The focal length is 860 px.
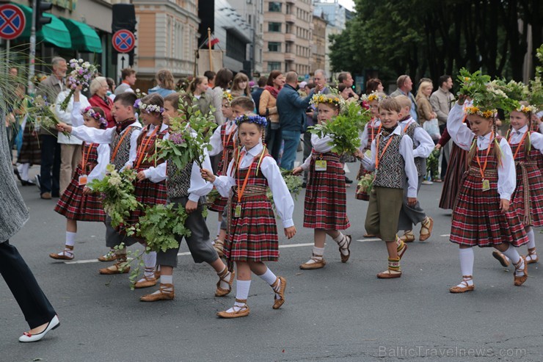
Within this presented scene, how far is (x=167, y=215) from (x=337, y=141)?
207 cm

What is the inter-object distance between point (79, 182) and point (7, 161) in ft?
10.3

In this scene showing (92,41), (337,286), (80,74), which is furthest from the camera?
(92,41)

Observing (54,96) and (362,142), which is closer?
(54,96)

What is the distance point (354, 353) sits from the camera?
5.96 metres

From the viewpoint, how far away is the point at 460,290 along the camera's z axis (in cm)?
788

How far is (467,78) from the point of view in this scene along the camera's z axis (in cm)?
819

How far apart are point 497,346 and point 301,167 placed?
3183 mm

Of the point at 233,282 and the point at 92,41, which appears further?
the point at 92,41

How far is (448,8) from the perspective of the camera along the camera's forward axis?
43.8 meters

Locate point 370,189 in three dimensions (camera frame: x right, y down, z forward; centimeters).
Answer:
(114, 9, 984)

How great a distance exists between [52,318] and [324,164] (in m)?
3.81

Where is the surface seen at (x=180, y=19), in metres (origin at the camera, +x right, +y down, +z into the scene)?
(-6.93, -12.24, 65.06)

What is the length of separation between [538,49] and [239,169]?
233 inches

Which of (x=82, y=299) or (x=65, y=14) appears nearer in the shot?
(x=82, y=299)

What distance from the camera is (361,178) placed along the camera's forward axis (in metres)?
10.5

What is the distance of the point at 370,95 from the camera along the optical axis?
1077 centimetres

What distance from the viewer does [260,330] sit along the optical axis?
21.6ft

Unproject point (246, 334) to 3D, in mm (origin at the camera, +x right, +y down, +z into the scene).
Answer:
(-185, 1153, 6449)

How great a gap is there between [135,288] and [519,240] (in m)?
3.63

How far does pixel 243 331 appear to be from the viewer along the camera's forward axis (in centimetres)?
653

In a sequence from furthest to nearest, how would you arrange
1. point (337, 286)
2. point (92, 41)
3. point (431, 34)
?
point (431, 34)
point (92, 41)
point (337, 286)

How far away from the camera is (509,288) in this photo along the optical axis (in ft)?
26.6
